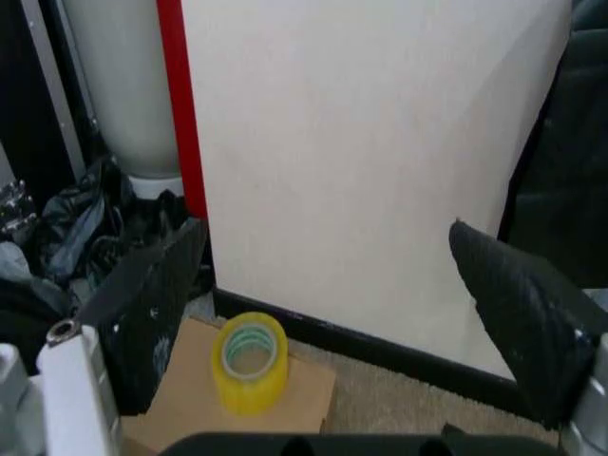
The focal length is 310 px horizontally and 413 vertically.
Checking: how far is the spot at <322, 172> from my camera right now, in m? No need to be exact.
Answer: 0.48 m
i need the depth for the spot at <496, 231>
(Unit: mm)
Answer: 431 mm
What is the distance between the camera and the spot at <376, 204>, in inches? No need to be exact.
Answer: 19 in
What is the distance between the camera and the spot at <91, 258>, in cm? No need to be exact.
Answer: 67 cm
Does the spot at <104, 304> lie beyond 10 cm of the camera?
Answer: no
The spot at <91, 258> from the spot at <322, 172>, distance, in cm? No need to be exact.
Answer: 54 cm
